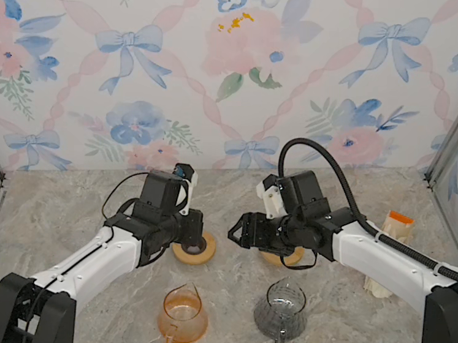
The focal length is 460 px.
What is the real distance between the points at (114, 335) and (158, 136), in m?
0.515
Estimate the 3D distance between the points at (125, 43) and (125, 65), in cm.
5.0
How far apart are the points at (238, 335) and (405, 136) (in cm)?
68.3
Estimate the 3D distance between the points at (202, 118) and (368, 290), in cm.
55.8
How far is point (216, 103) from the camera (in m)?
1.100
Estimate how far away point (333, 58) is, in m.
1.016
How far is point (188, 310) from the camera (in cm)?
97.1
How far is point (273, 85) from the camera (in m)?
1.066
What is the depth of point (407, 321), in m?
0.969
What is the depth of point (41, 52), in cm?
99.9
